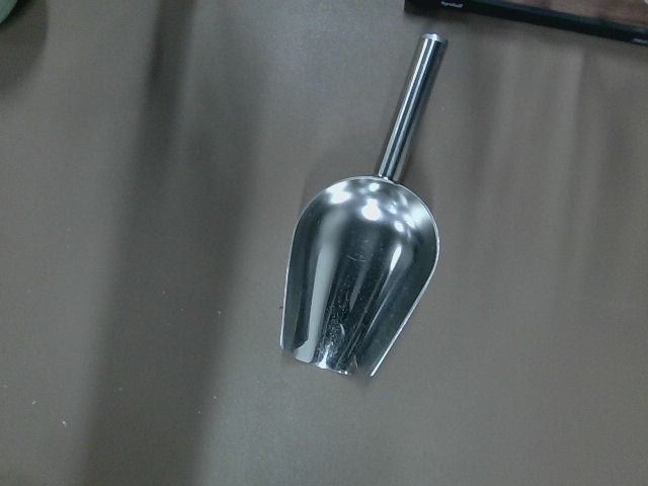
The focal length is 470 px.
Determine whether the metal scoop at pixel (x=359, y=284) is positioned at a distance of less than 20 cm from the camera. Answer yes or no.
no
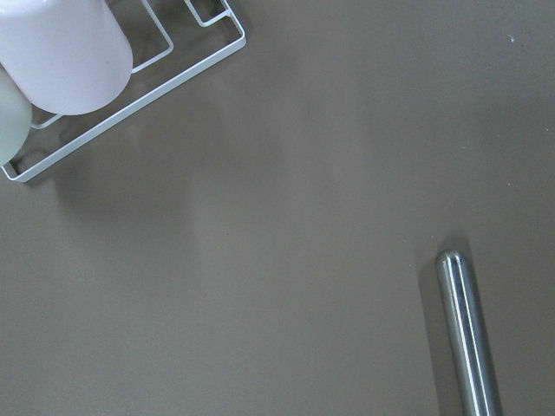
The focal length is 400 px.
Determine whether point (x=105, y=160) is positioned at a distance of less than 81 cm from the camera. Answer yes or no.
yes
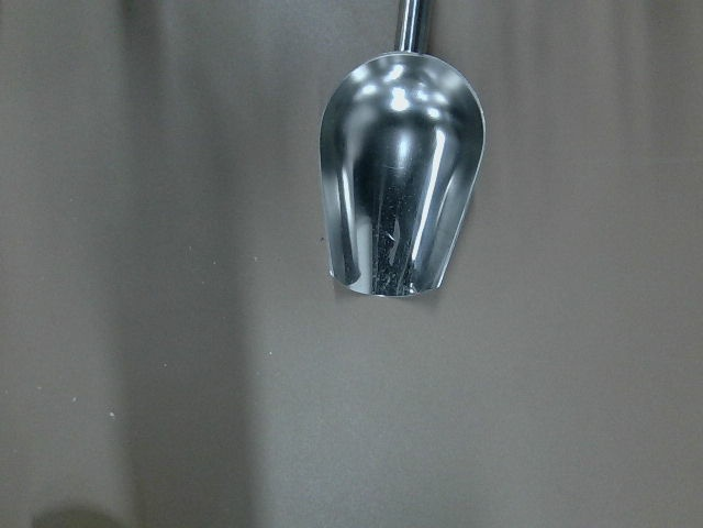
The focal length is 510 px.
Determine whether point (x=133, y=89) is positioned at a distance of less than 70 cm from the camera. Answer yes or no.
yes
